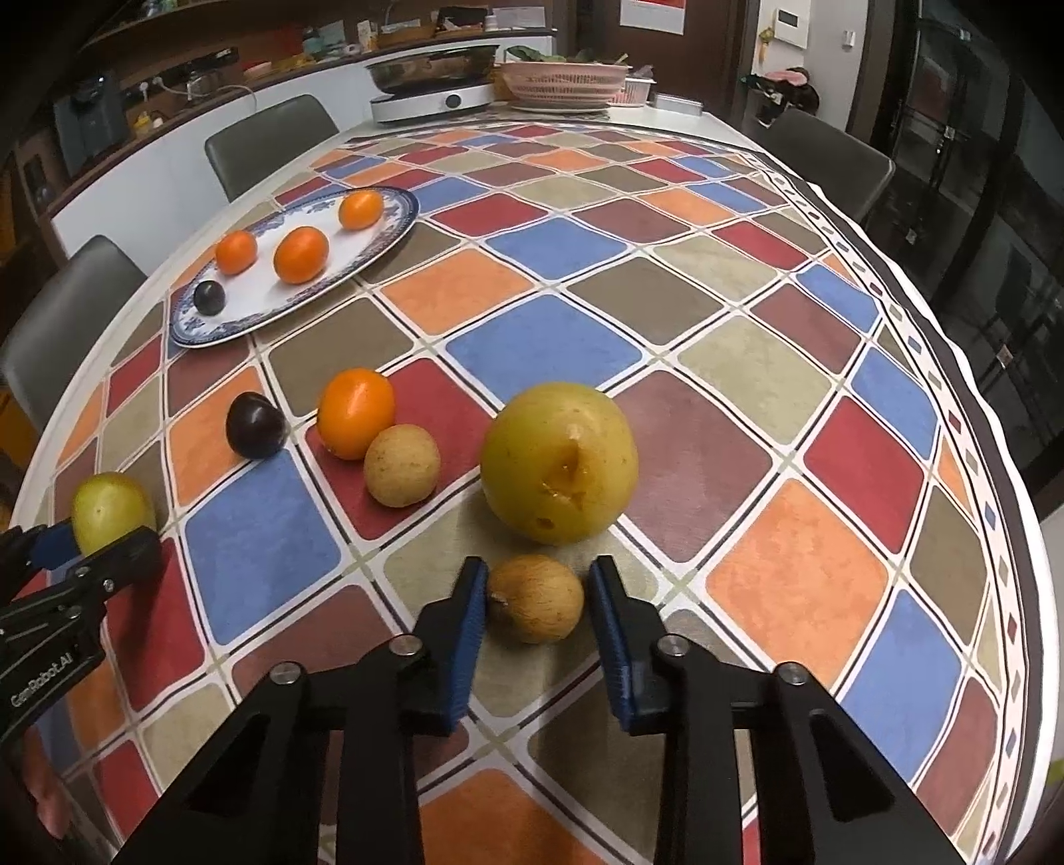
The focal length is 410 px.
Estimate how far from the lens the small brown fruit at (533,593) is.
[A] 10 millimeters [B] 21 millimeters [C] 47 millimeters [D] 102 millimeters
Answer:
[D]
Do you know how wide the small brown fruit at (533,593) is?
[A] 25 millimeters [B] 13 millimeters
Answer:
[A]
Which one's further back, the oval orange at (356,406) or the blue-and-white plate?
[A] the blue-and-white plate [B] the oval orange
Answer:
[A]
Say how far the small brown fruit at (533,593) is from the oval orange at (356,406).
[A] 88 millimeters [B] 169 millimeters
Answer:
[A]
